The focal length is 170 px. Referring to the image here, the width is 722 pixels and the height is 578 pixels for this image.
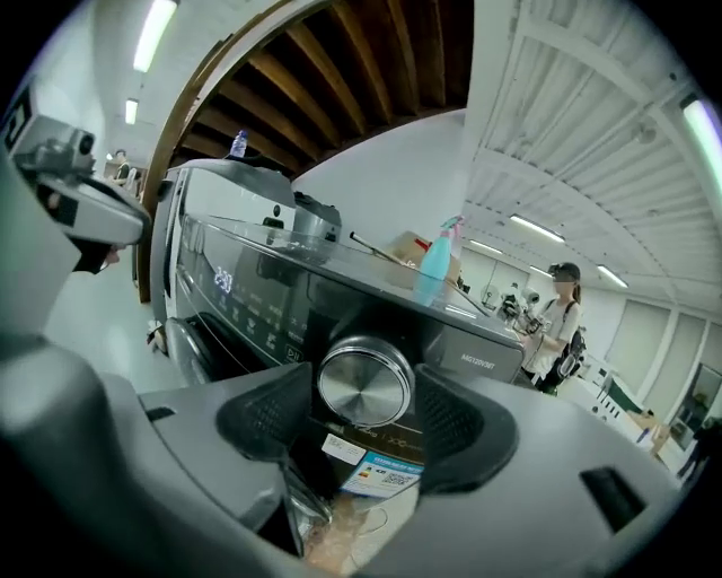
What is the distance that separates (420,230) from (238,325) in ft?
5.324

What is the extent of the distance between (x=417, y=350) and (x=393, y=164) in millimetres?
1785

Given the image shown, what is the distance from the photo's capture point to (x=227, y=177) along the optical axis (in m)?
0.441

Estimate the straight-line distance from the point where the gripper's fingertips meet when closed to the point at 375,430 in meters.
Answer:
0.068

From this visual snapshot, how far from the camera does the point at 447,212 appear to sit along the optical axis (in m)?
1.457

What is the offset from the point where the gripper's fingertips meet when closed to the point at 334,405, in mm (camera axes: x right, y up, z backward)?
(-14, -40, -7)

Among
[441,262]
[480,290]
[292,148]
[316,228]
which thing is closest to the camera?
[441,262]

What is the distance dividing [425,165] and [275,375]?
185.2 centimetres

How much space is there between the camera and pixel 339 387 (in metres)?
0.100

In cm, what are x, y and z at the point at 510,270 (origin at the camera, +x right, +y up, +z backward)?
(565.7, 53.8, -530.0)

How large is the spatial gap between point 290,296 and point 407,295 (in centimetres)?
8.8

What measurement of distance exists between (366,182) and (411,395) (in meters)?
1.776

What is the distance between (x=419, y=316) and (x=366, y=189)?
1710mm

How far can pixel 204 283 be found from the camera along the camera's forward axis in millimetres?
167

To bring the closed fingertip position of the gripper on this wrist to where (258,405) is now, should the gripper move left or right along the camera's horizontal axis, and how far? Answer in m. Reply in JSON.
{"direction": "left", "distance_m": 0.034}

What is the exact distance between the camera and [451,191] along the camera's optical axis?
140.1 centimetres

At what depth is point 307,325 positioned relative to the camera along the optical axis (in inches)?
4.87

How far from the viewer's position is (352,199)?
1587mm

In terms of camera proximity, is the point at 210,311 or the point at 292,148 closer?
the point at 210,311

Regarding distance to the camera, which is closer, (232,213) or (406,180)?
(232,213)

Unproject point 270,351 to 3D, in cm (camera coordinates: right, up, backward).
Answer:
(-8.1, -6.0, -13.6)

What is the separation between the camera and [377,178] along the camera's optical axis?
148.3cm

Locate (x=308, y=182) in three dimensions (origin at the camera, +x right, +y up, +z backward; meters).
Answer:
(-0.585, 1.121, -1.669)

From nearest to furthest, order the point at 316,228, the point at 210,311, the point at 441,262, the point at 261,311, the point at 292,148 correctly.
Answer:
1. the point at 261,311
2. the point at 210,311
3. the point at 441,262
4. the point at 316,228
5. the point at 292,148

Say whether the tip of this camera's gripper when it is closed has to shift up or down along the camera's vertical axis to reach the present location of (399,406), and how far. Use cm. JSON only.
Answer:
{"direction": "down", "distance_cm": 2.2}

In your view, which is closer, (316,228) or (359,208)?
(316,228)

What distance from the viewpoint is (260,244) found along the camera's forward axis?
0.144 metres
